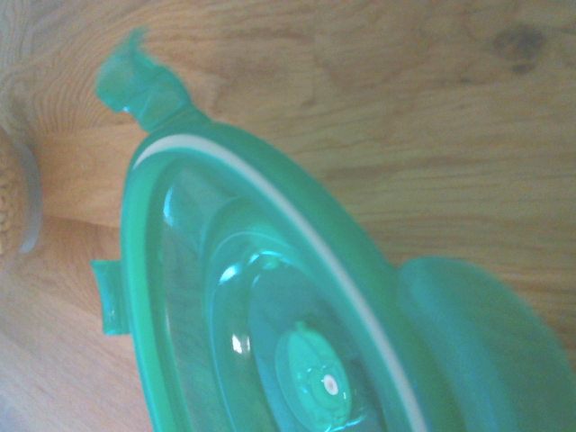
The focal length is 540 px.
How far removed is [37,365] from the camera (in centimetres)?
35.7

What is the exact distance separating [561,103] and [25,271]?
1.130 feet

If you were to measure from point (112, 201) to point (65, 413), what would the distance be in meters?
0.146

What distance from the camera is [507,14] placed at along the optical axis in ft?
0.405

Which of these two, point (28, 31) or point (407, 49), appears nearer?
point (407, 49)

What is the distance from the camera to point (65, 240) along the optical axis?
1.024 ft

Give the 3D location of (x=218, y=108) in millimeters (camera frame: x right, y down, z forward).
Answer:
(-26, -38, 203)

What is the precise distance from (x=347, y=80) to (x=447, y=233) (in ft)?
0.173

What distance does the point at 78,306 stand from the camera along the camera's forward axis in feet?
0.994

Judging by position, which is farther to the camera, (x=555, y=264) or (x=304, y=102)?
(x=304, y=102)

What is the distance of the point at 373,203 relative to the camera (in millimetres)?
153

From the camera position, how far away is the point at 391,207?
5.86 inches

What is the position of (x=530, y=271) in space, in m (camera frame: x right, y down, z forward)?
(0.054, 0.013, 0.123)

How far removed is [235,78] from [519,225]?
0.112 metres

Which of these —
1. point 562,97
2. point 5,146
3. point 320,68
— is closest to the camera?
point 562,97

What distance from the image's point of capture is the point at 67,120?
30.2cm

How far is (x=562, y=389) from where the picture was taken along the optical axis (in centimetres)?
11.7

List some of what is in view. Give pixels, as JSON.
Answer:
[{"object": "central knob", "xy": [315, 377]}, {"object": "round translucent green plastic lid", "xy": [262, 296]}]
